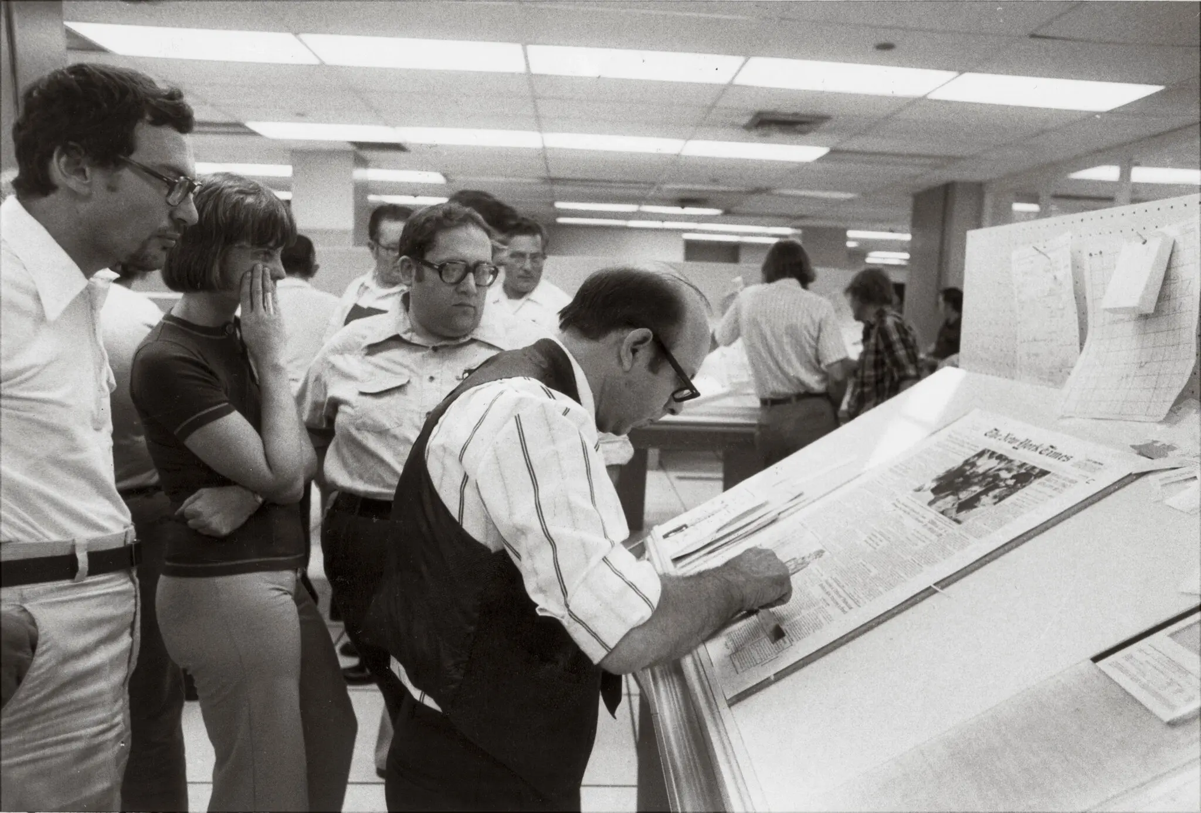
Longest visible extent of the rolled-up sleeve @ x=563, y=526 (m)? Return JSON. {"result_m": 0.32}
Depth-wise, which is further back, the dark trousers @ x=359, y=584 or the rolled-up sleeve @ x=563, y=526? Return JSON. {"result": "dark trousers"}
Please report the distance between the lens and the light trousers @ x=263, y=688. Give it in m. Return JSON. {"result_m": 1.40}
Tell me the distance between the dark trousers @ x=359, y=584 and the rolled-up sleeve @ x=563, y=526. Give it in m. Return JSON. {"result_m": 0.79}
